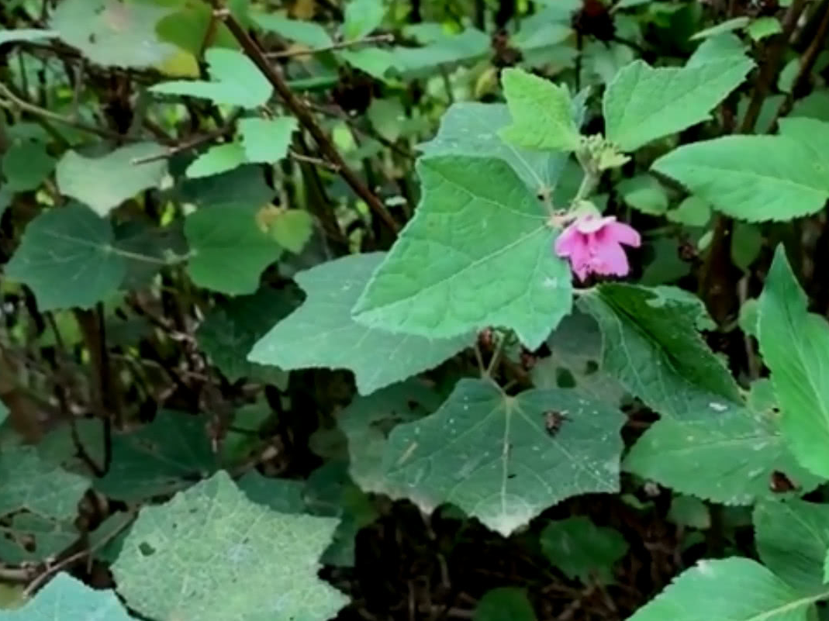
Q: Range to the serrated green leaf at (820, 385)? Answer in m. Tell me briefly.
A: Estimated at 0.540 m.
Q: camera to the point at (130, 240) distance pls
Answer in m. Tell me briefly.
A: 0.771 m from the camera.
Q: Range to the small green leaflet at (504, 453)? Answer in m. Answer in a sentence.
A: It's 0.619 m away.
